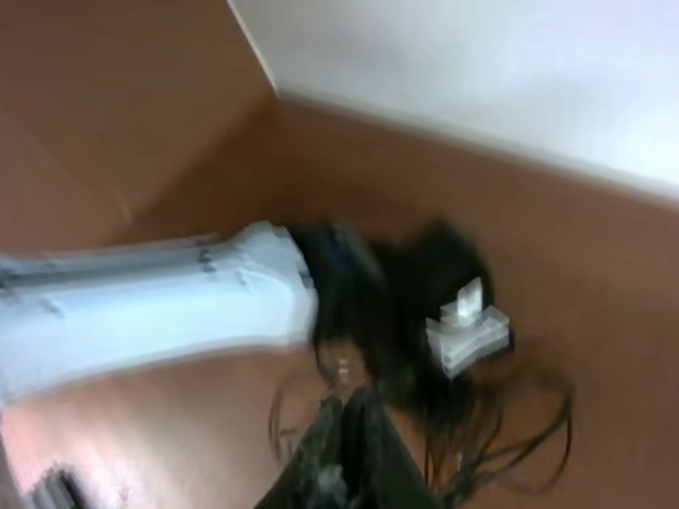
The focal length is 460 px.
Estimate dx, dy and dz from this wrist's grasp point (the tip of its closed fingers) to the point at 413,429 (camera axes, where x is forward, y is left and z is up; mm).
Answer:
(407, -78, -158)

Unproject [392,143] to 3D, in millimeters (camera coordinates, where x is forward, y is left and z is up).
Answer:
(806, -94, 196)

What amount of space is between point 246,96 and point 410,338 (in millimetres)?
822

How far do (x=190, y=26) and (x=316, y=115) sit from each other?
29.1 centimetres

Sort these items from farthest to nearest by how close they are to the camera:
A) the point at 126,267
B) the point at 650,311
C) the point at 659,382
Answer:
the point at 650,311 > the point at 659,382 > the point at 126,267

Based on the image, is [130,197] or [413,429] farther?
[130,197]

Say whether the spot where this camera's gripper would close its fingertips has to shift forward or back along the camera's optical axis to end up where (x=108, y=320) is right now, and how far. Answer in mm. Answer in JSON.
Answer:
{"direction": "forward", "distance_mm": 146}

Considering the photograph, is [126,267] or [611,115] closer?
[126,267]

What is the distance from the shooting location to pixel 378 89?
0.81m

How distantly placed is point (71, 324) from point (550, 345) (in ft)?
1.52

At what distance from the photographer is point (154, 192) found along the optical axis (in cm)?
97.4

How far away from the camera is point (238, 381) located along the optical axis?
24.34 inches

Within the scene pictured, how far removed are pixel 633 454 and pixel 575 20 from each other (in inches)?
17.47

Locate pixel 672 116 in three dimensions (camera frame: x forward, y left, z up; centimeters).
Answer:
(48.3, -36.5, 15.1)

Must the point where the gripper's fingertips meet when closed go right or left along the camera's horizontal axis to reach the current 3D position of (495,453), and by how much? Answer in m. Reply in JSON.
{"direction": "right", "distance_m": 0.155}

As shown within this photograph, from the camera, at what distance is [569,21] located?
0.48 m

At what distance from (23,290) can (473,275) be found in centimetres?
29.0

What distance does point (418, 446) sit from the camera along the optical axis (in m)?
0.49

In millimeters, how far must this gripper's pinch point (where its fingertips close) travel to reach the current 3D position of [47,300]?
202

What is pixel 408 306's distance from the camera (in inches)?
13.66

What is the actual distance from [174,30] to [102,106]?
0.20 meters

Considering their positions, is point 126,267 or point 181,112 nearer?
point 126,267

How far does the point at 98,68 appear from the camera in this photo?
2.694 ft

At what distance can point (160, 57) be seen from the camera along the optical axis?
0.88m

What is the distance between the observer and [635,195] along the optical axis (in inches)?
22.69

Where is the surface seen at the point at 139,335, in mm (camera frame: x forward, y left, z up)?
(251, 107, -44)

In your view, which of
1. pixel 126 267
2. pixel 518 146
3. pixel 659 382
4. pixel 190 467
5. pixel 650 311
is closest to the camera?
pixel 126 267
